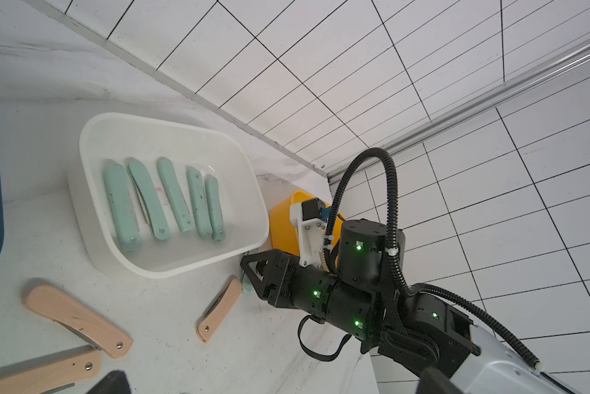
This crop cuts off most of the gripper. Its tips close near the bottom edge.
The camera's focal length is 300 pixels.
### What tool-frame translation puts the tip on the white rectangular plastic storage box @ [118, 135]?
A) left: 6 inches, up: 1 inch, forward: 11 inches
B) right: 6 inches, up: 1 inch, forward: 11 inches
A

